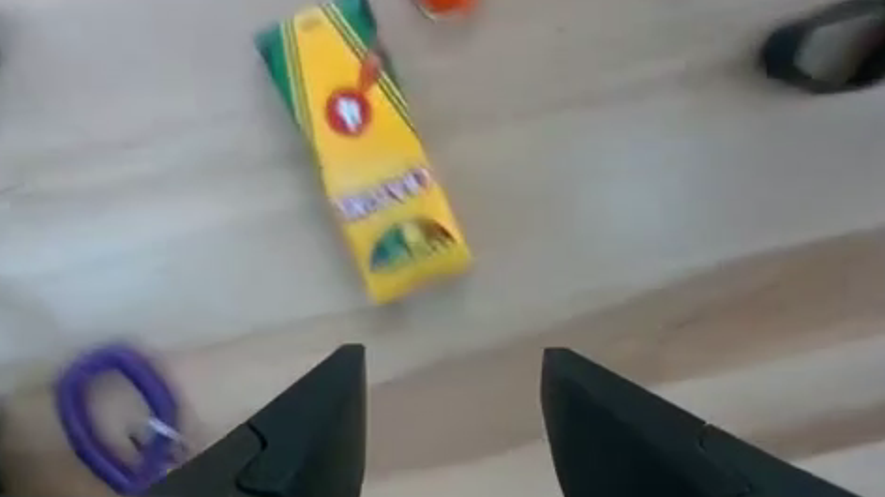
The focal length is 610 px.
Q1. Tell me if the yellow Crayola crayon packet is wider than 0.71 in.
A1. Yep.

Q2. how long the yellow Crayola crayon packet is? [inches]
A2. About 3.8 in.

